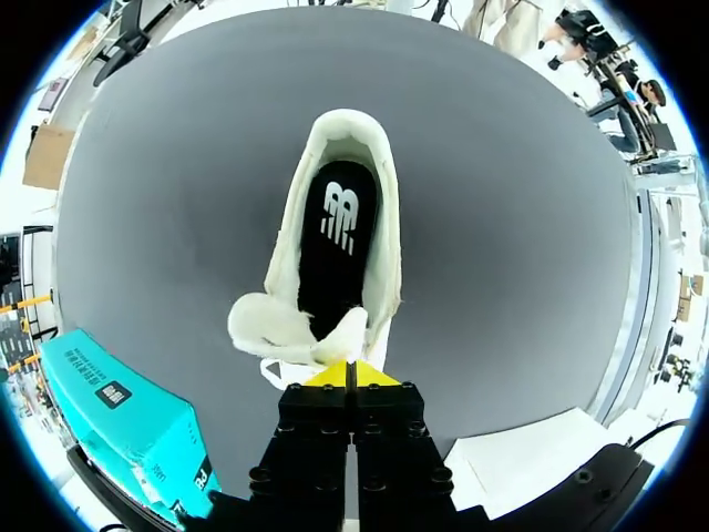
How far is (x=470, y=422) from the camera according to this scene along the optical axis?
0.854ft

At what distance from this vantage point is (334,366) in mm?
100

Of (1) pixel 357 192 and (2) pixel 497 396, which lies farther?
(2) pixel 497 396

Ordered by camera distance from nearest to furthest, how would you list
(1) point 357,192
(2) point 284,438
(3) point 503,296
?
(2) point 284,438, (1) point 357,192, (3) point 503,296

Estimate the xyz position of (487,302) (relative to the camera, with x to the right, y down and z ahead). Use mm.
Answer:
(161, 36, 243)

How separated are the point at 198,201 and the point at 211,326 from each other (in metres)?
0.149

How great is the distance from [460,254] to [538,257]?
0.434 ft

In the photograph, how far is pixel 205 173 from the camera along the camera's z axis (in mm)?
220

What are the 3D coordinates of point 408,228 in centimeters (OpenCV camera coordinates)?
(5.7, -4.4, 23.2)

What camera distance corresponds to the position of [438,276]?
0.780ft

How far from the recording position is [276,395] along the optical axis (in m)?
0.248

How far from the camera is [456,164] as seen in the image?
22.7cm

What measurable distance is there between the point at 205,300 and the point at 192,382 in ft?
0.439

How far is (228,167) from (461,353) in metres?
0.348

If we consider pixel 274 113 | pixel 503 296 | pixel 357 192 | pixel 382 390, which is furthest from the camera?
pixel 503 296

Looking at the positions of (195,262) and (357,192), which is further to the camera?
(195,262)

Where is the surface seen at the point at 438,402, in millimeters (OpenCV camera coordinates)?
(111, 169, 254)

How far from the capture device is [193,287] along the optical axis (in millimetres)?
233

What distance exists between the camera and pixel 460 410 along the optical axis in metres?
0.257

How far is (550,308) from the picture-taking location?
0.812ft

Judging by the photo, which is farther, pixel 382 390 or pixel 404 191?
pixel 404 191

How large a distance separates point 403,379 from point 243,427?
0.776 ft

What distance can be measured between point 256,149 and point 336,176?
0.372 ft
